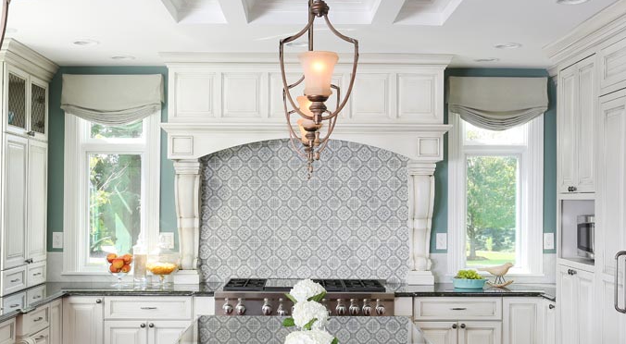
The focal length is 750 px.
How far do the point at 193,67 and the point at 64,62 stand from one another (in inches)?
41.5

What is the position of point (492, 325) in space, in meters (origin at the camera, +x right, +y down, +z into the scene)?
(1.26, 1.07, 5.31)

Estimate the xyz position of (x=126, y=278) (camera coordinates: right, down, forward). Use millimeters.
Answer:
(-1400, 801, 5649)

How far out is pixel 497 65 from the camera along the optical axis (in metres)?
5.79

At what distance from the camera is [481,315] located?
530 centimetres

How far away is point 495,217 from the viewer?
19.5ft

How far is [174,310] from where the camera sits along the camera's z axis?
5.24m

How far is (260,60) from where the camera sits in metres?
5.35

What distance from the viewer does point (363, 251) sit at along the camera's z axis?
5.78m

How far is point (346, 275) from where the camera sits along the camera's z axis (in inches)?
227

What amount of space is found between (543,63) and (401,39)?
147cm

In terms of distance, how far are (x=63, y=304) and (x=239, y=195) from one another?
149 cm

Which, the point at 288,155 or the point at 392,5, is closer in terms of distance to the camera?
the point at 392,5

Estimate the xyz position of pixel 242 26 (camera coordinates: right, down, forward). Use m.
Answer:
(-0.42, -0.86, 4.41)

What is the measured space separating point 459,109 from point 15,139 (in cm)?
324

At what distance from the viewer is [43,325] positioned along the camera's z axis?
4.86m

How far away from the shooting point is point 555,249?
5864 millimetres

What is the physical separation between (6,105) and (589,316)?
3847 millimetres

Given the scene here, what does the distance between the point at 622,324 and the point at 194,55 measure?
3.24m

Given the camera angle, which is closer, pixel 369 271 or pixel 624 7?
pixel 624 7

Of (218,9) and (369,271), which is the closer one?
(218,9)
